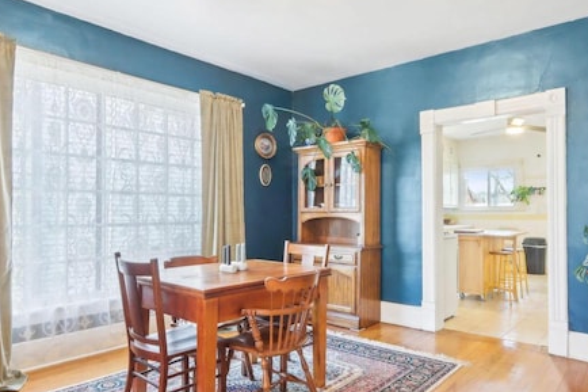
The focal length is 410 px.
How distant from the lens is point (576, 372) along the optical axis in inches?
111

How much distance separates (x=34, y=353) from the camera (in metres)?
3.17

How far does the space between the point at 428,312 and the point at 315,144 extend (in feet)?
7.11

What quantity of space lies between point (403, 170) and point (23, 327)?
3.55 metres

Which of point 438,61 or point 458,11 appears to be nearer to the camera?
point 458,11

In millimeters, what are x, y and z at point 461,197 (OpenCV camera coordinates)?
(3528, 33, 8343)

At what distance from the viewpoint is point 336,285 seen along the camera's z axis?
4251mm

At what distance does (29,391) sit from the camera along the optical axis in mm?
2780

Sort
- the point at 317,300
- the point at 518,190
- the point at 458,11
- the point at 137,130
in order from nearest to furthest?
the point at 317,300, the point at 458,11, the point at 137,130, the point at 518,190

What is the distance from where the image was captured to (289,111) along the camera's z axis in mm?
5177

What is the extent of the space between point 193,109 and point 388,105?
6.69 ft

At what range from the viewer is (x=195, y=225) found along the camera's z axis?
419 cm

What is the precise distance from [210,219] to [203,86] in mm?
1376

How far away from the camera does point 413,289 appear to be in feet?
13.5

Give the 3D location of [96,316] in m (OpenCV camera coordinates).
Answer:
(-1.62, 1.01, 3.51)

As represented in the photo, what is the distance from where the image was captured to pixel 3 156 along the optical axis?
2.98 metres

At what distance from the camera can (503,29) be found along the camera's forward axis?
3427 mm

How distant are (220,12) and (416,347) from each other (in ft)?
10.6

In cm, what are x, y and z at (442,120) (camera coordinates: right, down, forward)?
(147, -75, 396)

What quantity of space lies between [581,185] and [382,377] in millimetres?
2196

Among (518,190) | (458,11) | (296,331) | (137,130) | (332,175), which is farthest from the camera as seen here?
(518,190)

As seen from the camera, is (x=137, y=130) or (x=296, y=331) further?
(x=137, y=130)

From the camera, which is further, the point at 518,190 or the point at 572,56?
the point at 518,190
